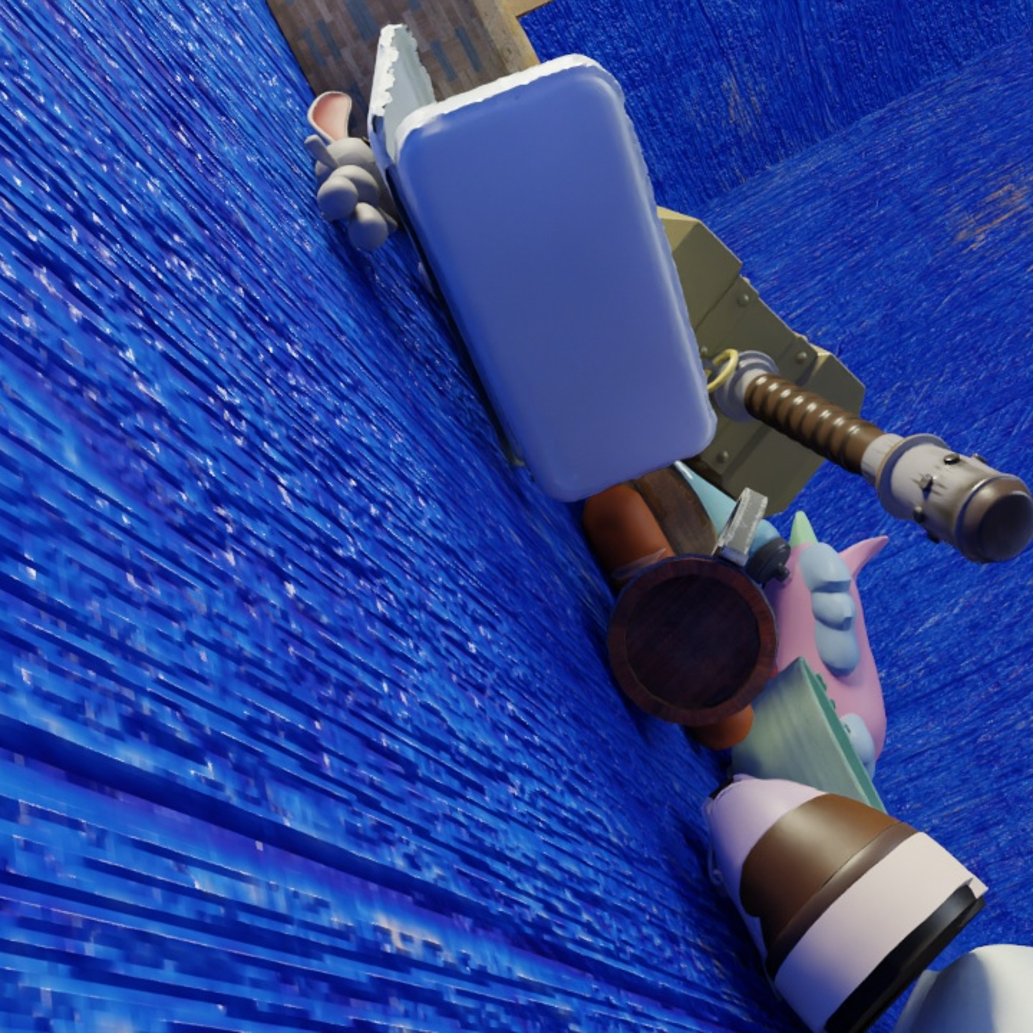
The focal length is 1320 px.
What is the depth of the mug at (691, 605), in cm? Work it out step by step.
Edges: (613, 487), (729, 719)
True span ≈ 13.2 cm
Apparent span = √((729 - 613)² + (719 - 487)²) = 259 px
Distance from the camera = focal length × true span / apparent span = 1320 × 13.2 / 259 = 67.3 cm
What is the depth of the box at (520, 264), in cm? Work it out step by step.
Edges: (400, 27), (584, 500)
True span ≈ 22.4 cm
Apparent span = √((584 - 400)² + (500 - 27)²) = 508 px
Distance from the camera = focal length × true span / apparent span = 1320 × 22.4 / 508 = 58.2 cm
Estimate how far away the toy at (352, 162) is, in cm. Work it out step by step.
Edges: (315, 98), (374, 251)
True span ≈ 6.8 cm
Apparent span = √((374 - 315)² + (251 - 98)²) = 164 px
Distance from the camera = focal length × true span / apparent span = 1320 × 6.8 / 164 = 54.7 cm
